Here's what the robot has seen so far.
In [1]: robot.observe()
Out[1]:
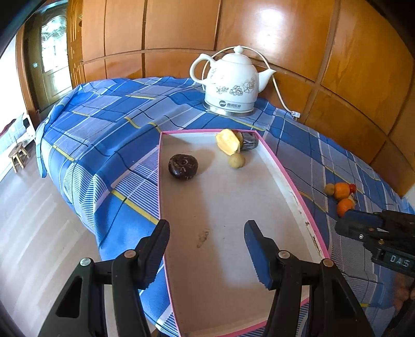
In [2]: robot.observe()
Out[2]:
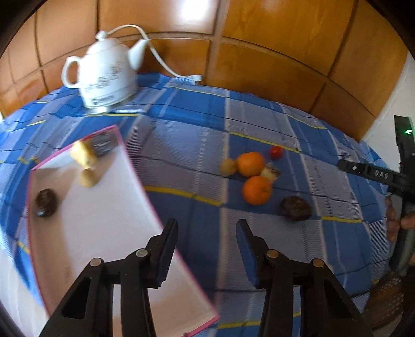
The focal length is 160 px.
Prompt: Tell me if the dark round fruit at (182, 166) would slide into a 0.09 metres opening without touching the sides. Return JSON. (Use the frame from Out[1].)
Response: {"estimate": true}

